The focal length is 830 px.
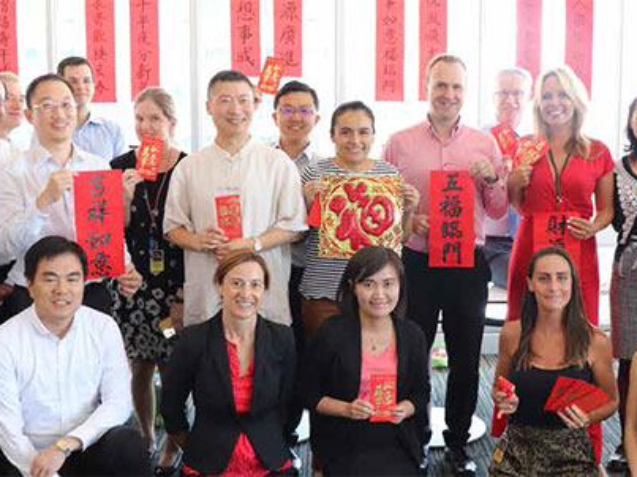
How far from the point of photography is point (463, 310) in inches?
122

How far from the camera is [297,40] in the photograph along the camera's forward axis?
461 cm

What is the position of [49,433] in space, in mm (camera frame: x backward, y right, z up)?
(-2494, -794, -578)

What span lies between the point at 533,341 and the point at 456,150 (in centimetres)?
84

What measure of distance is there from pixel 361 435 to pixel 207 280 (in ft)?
2.48

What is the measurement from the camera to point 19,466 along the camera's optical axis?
243 centimetres

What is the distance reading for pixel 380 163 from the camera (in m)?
2.99

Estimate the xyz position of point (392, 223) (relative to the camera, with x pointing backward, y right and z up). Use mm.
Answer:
(-2859, 257, 52)

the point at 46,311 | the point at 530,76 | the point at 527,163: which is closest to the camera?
the point at 46,311

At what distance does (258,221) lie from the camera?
2857 mm

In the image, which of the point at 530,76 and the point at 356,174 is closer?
the point at 356,174

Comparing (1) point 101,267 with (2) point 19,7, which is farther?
(2) point 19,7

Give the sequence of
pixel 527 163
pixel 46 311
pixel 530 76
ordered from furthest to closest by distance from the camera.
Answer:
pixel 530 76
pixel 527 163
pixel 46 311

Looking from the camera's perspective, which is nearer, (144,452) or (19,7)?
(144,452)

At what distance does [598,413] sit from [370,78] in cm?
280

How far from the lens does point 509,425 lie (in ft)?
8.61

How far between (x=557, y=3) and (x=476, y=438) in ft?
8.25

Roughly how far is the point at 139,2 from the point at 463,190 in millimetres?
2565

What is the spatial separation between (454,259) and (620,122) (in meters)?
2.42

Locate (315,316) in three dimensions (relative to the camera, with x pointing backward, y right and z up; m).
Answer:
(-2.98, -0.01, -0.28)

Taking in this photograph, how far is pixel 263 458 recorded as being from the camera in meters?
2.55

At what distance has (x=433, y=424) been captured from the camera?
3691mm

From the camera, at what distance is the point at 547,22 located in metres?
4.64
